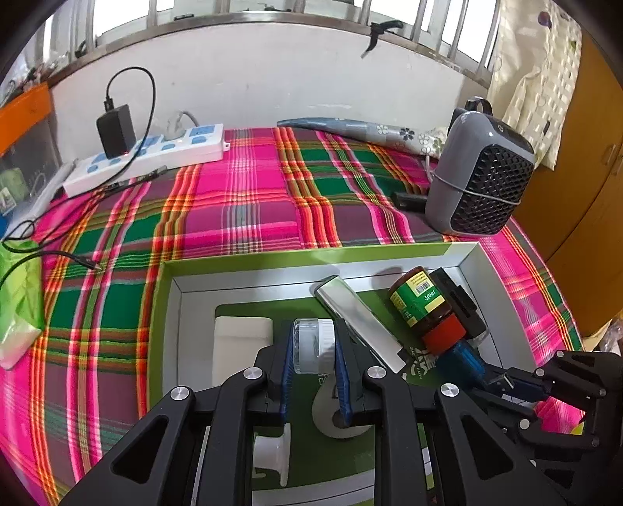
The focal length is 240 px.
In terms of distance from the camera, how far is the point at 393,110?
18.65 inches

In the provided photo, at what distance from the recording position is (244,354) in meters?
0.113

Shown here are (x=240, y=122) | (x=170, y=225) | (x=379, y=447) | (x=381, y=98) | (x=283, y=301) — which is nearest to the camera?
(x=379, y=447)

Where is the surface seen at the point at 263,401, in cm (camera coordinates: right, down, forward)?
(-1.6, 4.5, 6.9)

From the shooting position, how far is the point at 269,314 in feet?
0.489

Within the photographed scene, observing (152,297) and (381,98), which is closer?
(152,297)

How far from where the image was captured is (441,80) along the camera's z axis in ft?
1.357

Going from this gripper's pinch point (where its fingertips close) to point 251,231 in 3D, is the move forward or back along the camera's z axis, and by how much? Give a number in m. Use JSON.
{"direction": "forward", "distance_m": 0.058}

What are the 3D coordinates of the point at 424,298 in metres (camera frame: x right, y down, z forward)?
(0.070, 0.021, 0.136)

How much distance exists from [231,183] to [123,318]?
17.0 centimetres

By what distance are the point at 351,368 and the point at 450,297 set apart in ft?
0.354

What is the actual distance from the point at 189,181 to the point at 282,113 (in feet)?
0.991

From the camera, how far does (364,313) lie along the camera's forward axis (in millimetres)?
146

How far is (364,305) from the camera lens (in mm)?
150

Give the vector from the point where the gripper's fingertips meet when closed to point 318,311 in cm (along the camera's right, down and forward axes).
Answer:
(0.5, -0.4, 2.4)

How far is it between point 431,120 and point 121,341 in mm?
756

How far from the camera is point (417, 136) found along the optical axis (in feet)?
1.012

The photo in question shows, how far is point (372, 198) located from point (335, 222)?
6.7 cm

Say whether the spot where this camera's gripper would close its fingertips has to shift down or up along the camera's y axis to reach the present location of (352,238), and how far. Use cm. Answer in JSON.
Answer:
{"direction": "up", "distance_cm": 5.8}

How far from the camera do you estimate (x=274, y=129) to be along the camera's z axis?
333 mm

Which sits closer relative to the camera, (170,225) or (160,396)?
(160,396)

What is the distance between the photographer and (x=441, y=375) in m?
0.133

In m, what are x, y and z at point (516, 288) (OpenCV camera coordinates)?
(0.231, 0.027, 0.194)

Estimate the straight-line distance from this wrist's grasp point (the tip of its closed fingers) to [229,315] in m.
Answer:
0.054

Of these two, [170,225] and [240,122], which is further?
[240,122]

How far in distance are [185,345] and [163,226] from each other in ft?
0.369

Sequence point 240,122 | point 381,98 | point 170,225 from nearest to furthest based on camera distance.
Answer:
point 170,225
point 240,122
point 381,98
